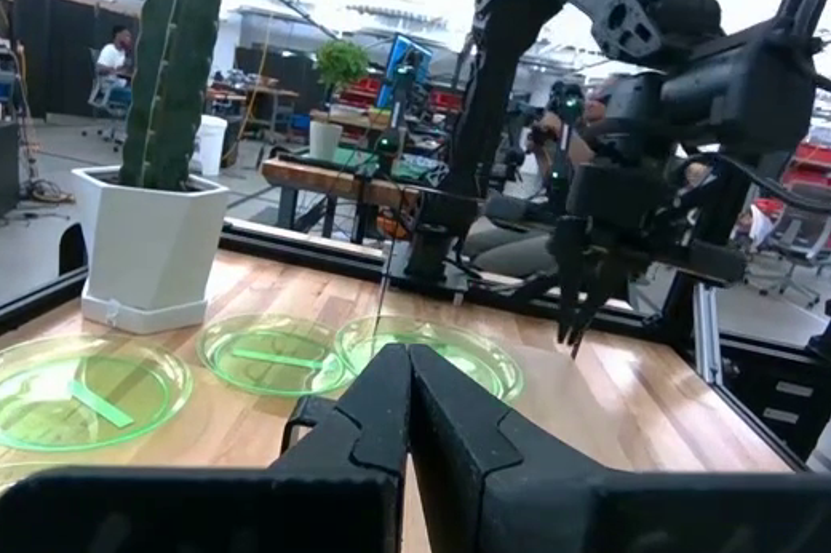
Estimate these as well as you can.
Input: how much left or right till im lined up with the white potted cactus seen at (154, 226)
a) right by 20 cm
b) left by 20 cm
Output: b) left by 20 cm
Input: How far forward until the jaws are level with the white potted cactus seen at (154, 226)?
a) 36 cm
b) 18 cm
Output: a) 36 cm
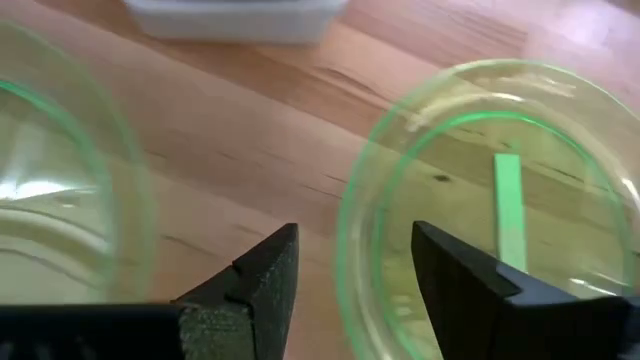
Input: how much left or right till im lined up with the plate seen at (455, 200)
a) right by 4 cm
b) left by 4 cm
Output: a) right by 4 cm
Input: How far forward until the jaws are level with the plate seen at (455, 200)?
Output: 3 cm
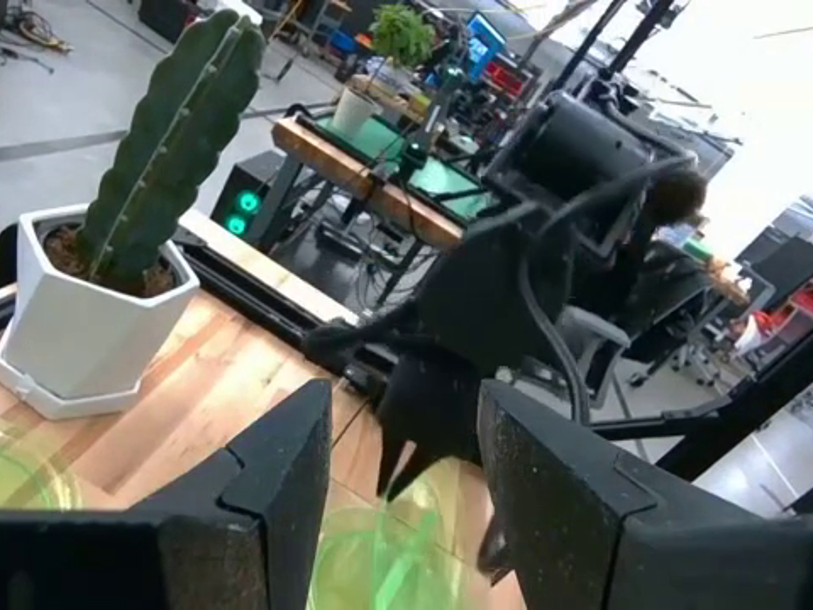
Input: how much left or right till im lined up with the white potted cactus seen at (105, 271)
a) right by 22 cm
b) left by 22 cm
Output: b) left by 22 cm
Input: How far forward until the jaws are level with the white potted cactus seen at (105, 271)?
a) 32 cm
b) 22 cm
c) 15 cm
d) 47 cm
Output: a) 32 cm
